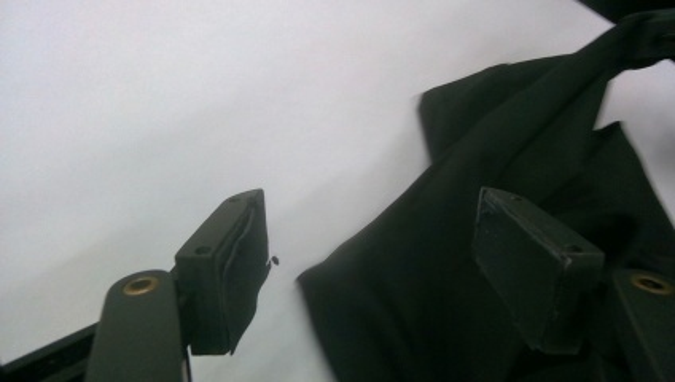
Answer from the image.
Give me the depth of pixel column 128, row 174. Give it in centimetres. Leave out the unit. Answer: 17.6
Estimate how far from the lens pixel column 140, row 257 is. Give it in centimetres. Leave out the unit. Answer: 15.6
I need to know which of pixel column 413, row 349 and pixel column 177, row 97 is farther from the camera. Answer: pixel column 177, row 97
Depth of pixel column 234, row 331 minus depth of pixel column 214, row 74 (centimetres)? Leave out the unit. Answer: -15.4
